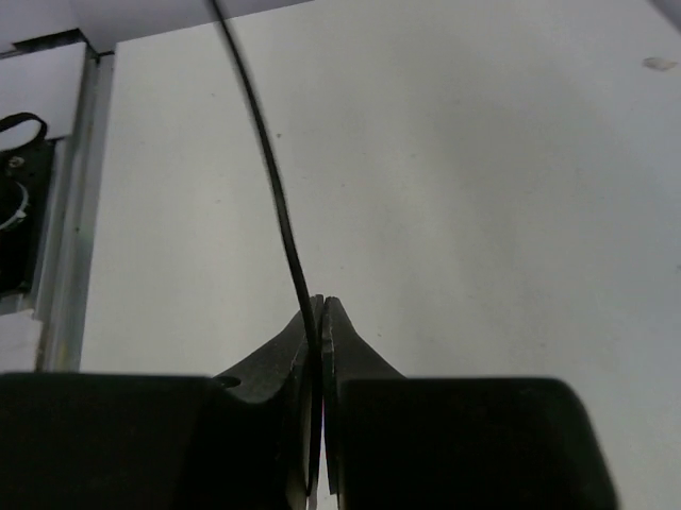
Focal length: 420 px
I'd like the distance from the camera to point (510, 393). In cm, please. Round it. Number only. 3
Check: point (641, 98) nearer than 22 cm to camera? No.
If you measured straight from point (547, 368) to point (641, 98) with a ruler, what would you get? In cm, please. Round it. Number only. 34
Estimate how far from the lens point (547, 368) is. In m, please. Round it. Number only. 0.33
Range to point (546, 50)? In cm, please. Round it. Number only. 50
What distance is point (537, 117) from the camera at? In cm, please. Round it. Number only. 45
